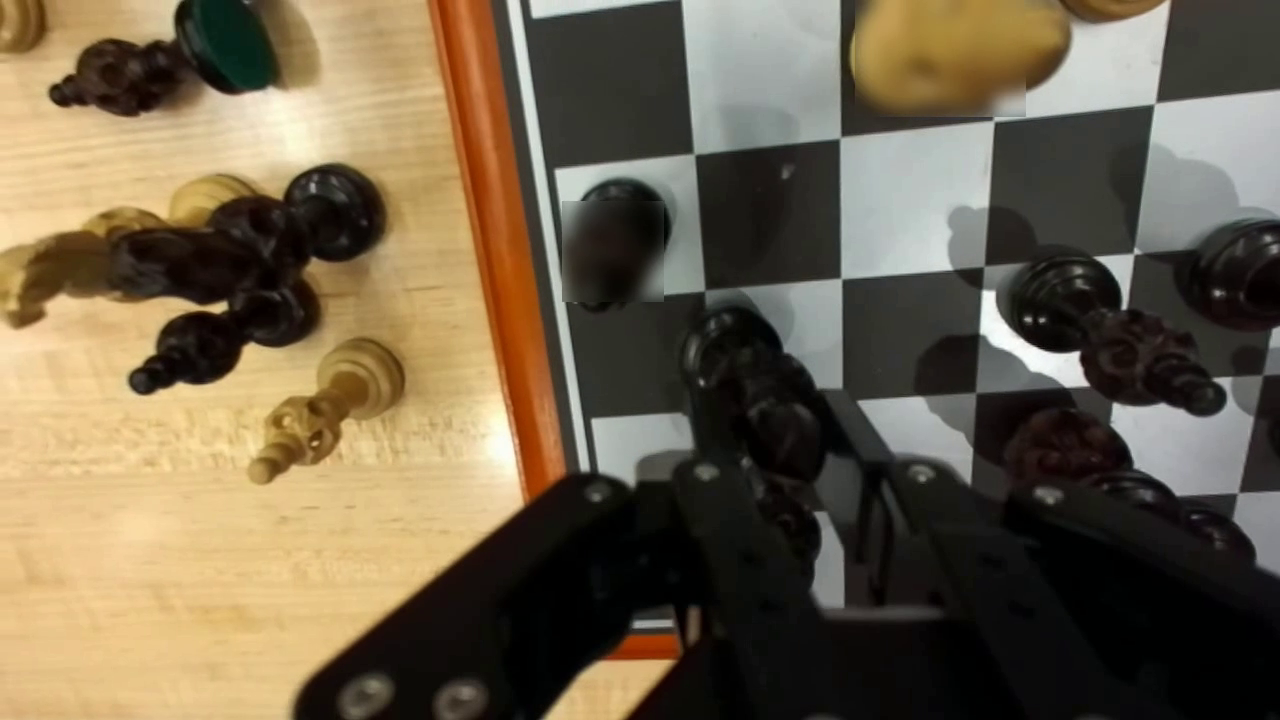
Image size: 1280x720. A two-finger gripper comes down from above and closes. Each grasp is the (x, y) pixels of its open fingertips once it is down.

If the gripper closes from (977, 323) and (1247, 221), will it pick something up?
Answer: No

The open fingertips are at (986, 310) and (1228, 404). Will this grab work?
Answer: Yes

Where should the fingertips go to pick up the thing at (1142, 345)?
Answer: [[1111, 260], [1121, 428]]

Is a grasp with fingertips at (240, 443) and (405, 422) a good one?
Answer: Yes

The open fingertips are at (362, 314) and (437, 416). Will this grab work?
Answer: No

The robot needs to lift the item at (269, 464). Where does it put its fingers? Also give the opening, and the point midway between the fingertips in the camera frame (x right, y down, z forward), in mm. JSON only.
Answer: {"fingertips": [[277, 375], [357, 457]], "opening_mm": 35, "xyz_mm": [-100, 18, 228]}

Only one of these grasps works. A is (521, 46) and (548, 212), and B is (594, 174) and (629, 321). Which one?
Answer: B

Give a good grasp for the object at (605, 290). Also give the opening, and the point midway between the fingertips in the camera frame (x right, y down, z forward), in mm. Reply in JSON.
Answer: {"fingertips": [[603, 322], [621, 170]], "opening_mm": 38, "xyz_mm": [-7, -27, 179]}

